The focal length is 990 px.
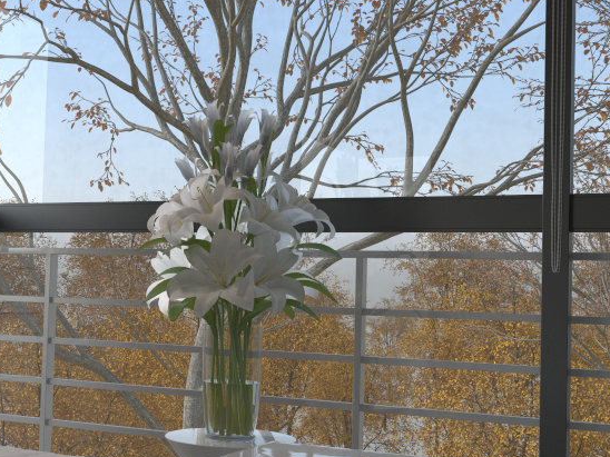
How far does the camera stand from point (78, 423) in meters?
7.17

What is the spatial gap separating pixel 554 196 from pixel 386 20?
550 inches

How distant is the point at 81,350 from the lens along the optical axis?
15.1 m

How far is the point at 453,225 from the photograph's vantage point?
259 centimetres

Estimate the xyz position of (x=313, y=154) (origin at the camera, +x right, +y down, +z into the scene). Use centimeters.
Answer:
(13, -122, 1631)

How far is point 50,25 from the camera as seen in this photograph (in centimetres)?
583

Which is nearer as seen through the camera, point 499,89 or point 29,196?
point 499,89

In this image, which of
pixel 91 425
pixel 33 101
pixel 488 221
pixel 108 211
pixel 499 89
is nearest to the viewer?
pixel 488 221

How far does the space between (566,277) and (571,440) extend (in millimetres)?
50517

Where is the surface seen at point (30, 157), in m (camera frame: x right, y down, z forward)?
(-1.62, -0.42, 5.71)

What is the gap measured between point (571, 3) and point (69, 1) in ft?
12.8

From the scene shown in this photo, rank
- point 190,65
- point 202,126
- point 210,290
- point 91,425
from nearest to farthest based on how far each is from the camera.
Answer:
point 210,290 → point 202,126 → point 91,425 → point 190,65

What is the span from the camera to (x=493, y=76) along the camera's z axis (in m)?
4.57

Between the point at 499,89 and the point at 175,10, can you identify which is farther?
the point at 175,10

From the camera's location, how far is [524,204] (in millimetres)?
2530

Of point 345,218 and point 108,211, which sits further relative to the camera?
point 108,211

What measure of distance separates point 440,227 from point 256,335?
24.5 inches

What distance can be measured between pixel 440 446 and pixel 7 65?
42.9 m

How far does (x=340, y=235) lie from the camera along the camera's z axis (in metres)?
4.78

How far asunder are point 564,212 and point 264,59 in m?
2.86

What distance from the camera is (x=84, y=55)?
564 centimetres

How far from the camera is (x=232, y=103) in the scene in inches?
597

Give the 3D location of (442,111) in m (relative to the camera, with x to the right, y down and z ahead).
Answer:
(0.63, -0.54, 4.65)
